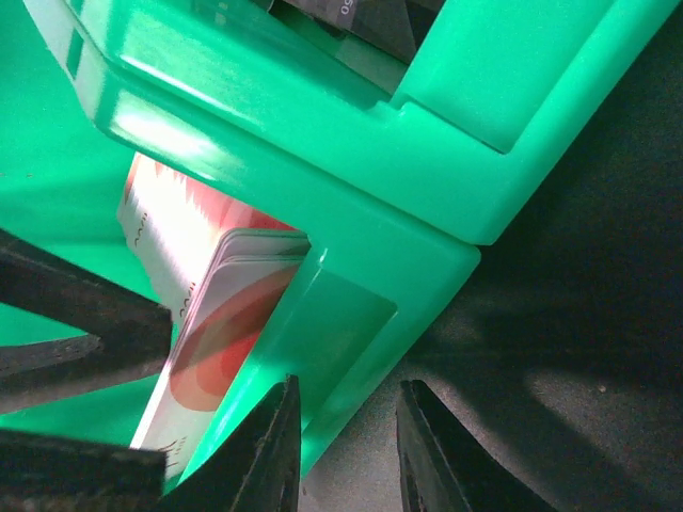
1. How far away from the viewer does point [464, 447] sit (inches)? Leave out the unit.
2.4
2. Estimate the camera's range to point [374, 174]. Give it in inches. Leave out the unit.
2.7
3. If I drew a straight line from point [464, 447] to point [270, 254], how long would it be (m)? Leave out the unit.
0.050
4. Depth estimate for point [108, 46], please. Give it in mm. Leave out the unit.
60
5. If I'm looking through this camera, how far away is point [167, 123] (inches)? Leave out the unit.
2.6
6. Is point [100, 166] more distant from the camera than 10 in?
No
